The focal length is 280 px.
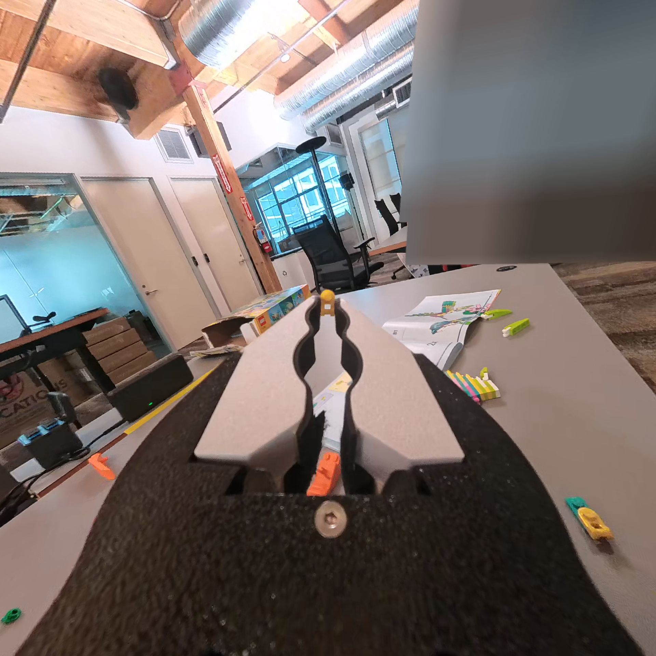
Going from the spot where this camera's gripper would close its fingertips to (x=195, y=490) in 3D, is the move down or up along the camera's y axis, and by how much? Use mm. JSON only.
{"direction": "down", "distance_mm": 49}

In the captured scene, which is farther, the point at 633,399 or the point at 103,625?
the point at 633,399

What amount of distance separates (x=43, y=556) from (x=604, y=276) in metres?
2.784

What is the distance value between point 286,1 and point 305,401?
3.426 meters

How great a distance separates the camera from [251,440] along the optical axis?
67 mm

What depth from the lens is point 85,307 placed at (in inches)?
127.55

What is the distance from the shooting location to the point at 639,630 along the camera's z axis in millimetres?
107

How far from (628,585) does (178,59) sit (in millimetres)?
4611

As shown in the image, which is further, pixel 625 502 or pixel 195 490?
pixel 625 502

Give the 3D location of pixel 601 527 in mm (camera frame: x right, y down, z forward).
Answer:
(134, 97, 134)

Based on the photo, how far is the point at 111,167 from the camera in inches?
139.76

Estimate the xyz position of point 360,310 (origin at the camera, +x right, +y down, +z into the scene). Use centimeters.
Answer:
(7.4, -4.0, 62.1)

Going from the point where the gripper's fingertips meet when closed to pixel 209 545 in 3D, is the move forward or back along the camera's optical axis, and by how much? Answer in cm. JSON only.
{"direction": "back", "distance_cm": 10.6}

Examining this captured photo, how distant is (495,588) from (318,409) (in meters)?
0.276

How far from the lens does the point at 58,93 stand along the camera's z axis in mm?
3102

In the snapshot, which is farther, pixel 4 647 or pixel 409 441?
pixel 4 647

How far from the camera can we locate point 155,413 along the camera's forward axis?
45.7cm

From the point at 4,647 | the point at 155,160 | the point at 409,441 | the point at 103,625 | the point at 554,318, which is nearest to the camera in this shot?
the point at 103,625

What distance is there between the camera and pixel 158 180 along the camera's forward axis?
4.059m

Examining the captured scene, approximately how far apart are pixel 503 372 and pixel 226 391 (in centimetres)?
27.8

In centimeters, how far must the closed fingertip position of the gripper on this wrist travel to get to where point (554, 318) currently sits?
32.4

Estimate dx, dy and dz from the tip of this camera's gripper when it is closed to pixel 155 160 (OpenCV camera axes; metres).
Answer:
(-2.541, -2.460, 3.913)

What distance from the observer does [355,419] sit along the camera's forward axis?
2.85 inches

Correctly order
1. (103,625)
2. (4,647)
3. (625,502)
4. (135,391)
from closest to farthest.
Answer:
(103,625) < (625,502) < (4,647) < (135,391)

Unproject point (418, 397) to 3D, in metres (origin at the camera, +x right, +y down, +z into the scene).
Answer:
(0.026, 0.020, 0.079)

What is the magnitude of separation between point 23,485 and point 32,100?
452.8 cm

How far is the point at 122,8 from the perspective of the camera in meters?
2.607
